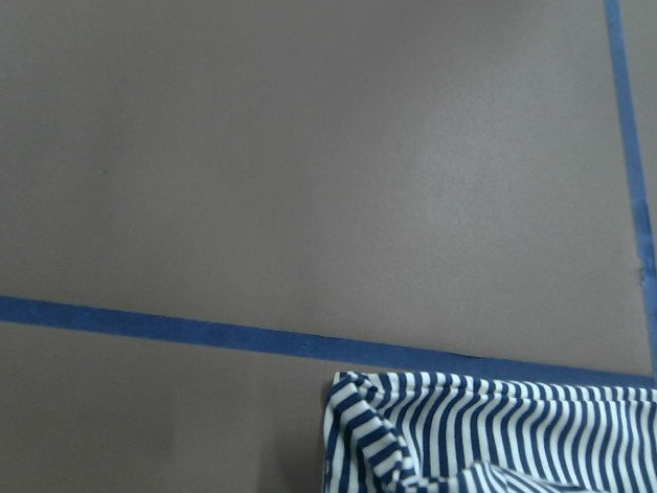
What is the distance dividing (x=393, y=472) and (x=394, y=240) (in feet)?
0.326

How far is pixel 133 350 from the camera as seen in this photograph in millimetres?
196

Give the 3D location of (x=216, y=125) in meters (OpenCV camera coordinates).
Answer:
(-0.054, -0.058, 0.233)

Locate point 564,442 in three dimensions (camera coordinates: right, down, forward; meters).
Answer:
(0.097, 0.080, 0.198)

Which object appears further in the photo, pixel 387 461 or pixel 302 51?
pixel 302 51

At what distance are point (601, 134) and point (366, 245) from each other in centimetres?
14.9

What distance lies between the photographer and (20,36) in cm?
23.4

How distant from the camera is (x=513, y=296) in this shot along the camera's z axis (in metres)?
0.222

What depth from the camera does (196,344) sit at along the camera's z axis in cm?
20.0

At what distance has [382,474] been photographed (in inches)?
6.70

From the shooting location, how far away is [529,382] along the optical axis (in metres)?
0.211

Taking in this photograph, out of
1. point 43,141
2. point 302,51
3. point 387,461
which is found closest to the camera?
point 387,461

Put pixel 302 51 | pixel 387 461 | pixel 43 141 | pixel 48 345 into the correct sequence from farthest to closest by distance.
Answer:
1. pixel 302 51
2. pixel 43 141
3. pixel 48 345
4. pixel 387 461

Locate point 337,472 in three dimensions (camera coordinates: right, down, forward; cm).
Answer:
(0.3, 8.4, 17.9)

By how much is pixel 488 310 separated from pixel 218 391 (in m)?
0.122

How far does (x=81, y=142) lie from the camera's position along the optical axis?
0.725 ft

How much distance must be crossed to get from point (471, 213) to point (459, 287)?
3.9 cm

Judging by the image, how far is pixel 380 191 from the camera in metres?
0.232

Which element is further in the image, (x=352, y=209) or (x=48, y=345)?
(x=352, y=209)

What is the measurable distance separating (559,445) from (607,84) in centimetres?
20.0

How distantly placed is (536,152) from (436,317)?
0.108m

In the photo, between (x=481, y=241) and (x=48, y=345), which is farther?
(x=481, y=241)

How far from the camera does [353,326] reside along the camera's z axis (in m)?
0.210
